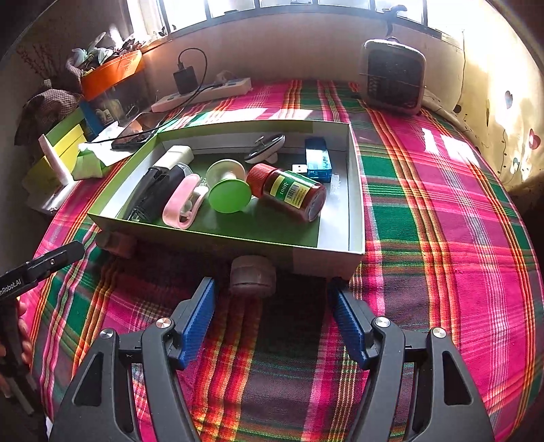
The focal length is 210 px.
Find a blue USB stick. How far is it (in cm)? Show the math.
Position in the image: (318, 162)
Edge pixels: (305, 160), (330, 159)
Size in the image = sqrt((330 - 305)^2 + (160 - 159)^2) = 25 px
True size: about 2.2 cm
Distance = focal length * true size / size in the image = 210 * 2.2 / 25 = 18.5 cm
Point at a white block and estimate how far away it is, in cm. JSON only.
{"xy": [177, 155], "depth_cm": 20.8}
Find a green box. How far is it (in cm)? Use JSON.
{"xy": [320, 262], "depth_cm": 11.4}
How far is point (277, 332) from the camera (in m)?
0.11
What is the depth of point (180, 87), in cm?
39.0
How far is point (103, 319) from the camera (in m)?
0.12
